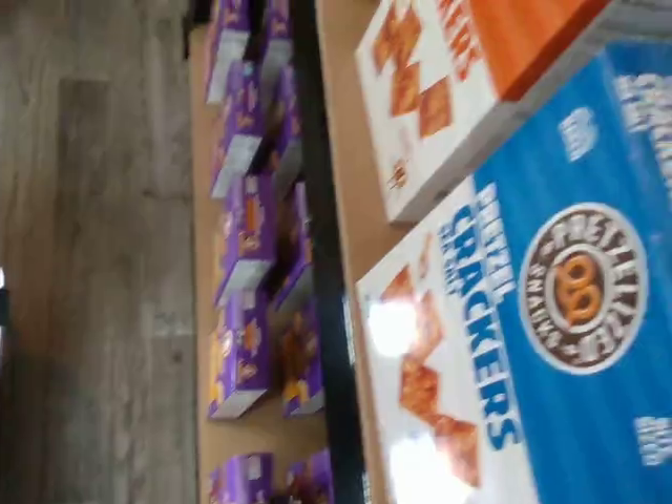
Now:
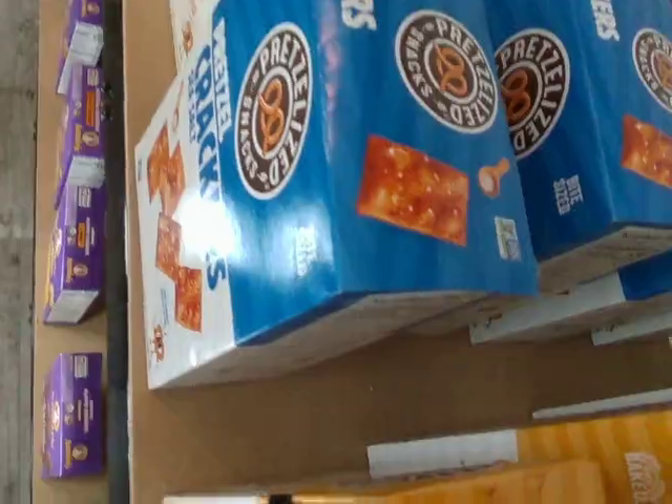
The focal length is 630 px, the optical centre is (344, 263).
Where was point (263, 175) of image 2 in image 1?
[570, 348]
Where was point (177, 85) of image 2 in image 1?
[422, 234]
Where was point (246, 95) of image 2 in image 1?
[534, 263]
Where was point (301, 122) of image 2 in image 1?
[631, 306]
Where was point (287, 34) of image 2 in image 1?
[594, 214]
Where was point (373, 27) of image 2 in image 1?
out of view
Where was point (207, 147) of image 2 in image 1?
[476, 304]
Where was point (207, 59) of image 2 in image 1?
[469, 218]
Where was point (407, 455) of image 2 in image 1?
out of view
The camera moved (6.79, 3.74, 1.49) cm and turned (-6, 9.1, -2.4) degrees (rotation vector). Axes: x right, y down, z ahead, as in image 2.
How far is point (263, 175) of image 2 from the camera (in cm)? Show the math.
In image 1: (570, 348)
Lens distortion: small
Without the rotation = (570, 348) rotated by (6, -9.1, 2.4) degrees = (459, 286)
Shift in x = 459 - 263 = 196 px
Pixels from centre = 459 - 344 = 115 px
Depth = (focal length × move right - pixels from centre × move ahead) / shift = (630 × 6.79 - 115 × 1.49) / 196 = (4277.7 - 171.35) / 196 = 4106.35 / 196 = 21.0 cm
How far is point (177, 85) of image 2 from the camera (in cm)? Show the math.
In image 1: (422, 234)
Lens distortion: small
Without the rotation = (422, 234) rotated by (6, -9.1, 2.4) degrees = (324, 169)
Shift in x = 324 - 177 = 147 px
Pixels from centre = 324 - 344 = -20 px
Depth = (focal length × move right - pixels from centre × move ahead) / shift = (630 × 6.79 - (-20) × 1.49) / 147 = (4277.7 - (-29.8)) / 147 = 4307.5 / 147 = 29.3 cm
